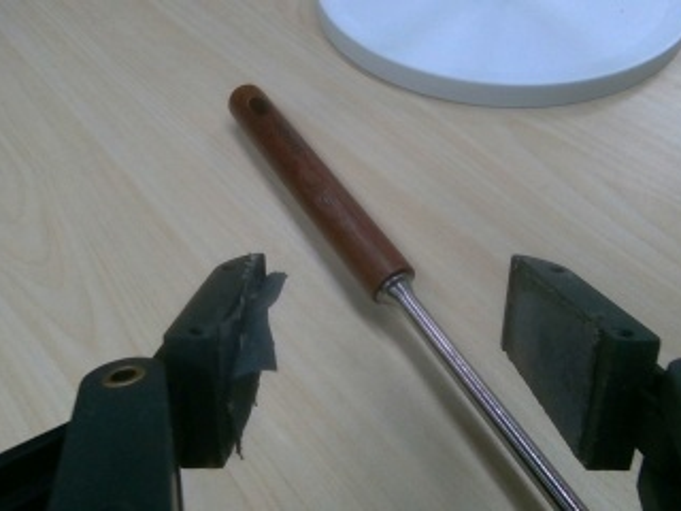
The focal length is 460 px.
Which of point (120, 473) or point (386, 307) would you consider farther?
point (386, 307)

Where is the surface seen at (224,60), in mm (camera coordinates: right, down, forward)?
(-62, -105, 249)

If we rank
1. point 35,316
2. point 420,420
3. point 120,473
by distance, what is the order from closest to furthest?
point 120,473 → point 420,420 → point 35,316

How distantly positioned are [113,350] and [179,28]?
19.8cm

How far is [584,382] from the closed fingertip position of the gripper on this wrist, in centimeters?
5.0

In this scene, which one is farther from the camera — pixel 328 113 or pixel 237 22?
pixel 237 22

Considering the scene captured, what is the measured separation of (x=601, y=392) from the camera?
0.071 m

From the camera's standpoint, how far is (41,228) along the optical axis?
0.194m

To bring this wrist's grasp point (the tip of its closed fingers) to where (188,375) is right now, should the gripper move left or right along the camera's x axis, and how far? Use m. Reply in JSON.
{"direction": "left", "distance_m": 0.032}

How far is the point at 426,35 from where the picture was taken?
230 millimetres

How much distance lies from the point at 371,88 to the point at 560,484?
183 millimetres

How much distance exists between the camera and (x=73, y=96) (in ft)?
0.793

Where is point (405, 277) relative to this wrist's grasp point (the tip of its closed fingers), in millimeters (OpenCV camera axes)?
(12, 1, 40)

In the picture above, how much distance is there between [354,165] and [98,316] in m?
0.117

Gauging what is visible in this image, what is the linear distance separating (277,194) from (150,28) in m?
0.158

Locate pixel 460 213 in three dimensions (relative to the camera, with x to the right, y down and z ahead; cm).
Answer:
(4.7, -1.6, 18.2)

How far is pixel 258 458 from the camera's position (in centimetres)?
13.8

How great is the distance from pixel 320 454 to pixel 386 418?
2.2cm

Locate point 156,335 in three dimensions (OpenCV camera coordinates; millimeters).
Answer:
(-65, 28, 163)

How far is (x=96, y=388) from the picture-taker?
0.062 m

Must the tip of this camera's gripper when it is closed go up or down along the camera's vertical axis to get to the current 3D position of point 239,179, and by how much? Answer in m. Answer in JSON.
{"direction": "up", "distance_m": 0.039}

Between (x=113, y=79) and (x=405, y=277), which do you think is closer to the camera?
(x=405, y=277)

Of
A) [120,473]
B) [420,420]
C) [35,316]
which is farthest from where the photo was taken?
[35,316]

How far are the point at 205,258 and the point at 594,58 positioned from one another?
0.647 feet

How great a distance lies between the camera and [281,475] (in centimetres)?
13.5

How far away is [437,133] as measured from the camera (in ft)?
0.680

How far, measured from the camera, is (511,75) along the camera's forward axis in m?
0.209
